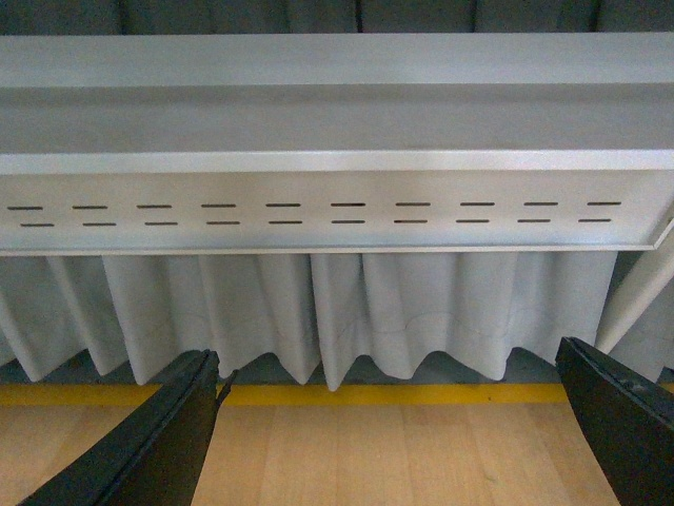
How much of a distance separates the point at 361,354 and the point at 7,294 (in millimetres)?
624

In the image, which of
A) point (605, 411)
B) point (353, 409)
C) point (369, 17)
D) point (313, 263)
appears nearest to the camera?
point (605, 411)

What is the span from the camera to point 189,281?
2.389ft

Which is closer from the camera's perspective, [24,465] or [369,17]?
[369,17]

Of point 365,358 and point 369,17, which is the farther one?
point 365,358

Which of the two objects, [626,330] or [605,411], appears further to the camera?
[626,330]

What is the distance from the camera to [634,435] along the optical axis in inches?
2.98

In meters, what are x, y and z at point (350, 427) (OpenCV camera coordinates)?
(0.022, 0.312, 0.771)

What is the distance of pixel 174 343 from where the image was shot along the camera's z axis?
790 mm

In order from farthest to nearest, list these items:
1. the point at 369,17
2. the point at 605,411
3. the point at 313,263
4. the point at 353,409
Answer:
1. the point at 353,409
2. the point at 313,263
3. the point at 369,17
4. the point at 605,411

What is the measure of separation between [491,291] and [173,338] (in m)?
0.58

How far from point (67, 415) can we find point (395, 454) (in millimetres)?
639

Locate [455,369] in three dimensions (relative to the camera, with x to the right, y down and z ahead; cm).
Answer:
(23.8, 22.5, 84.7)

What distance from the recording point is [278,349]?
2.532 feet

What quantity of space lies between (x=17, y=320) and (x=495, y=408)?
870 mm

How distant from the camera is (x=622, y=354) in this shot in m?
0.66

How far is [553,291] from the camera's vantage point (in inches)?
28.86

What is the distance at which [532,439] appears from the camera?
74.0 cm

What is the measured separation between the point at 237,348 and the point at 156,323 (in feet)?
0.49

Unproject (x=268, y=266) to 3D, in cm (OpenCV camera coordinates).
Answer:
(-11.2, 1.3, 67.5)

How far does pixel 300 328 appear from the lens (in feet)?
2.37

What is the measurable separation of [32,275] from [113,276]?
197 mm

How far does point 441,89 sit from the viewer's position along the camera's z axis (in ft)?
1.76
